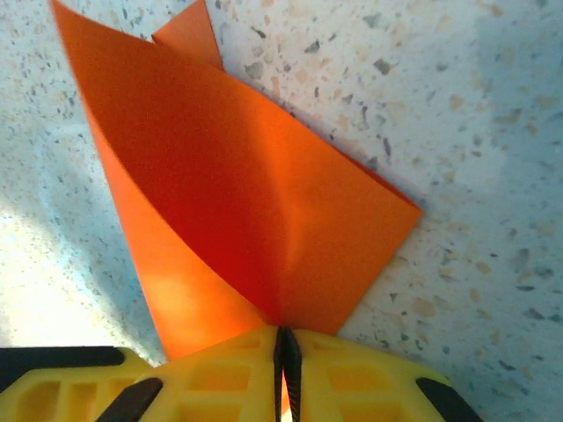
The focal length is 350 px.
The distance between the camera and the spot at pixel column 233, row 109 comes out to 0.075 metres.
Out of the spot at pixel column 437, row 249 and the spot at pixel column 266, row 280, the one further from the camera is the spot at pixel column 266, row 280.
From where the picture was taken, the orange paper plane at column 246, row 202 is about 0.081 metres away.
